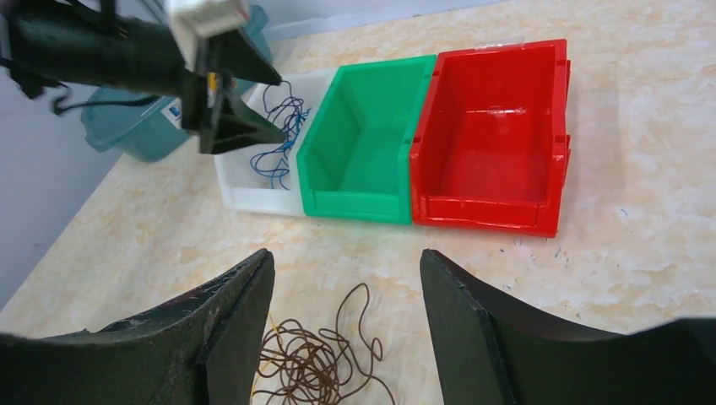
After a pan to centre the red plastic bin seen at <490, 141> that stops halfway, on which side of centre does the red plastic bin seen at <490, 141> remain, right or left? Right
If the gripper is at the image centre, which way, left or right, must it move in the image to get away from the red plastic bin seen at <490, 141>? Left
